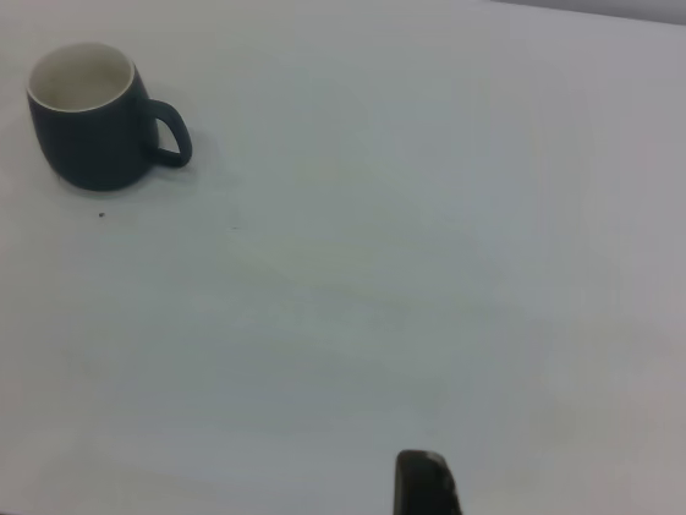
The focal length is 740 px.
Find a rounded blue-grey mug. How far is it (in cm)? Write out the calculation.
Pixel: (94, 115)
Endpoints: (38, 136), (149, 97)
Size in the image = √((149 − 38)² + (136 − 97)²) = 118 px
Real size ≈ 8.8 cm
Depth = focal length × real size ÷ size in the image = 740 × 8.8 ÷ 118 = 55.2 cm
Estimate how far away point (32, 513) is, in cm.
47.1
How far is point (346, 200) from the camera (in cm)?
60.3
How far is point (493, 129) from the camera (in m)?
0.642
